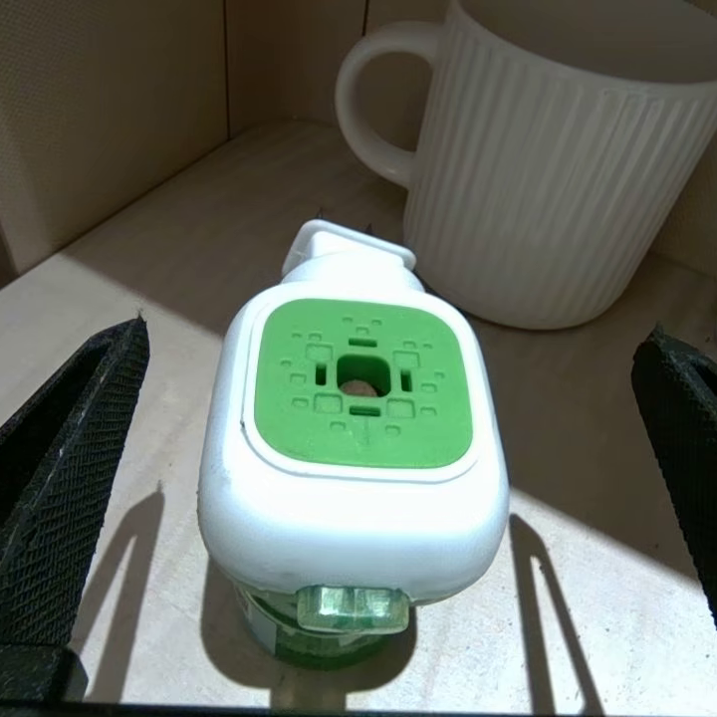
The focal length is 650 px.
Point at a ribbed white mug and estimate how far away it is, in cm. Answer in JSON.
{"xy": [584, 86], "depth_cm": 16.1}
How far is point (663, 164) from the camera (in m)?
0.18
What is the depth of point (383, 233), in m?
0.26
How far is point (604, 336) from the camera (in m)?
0.23
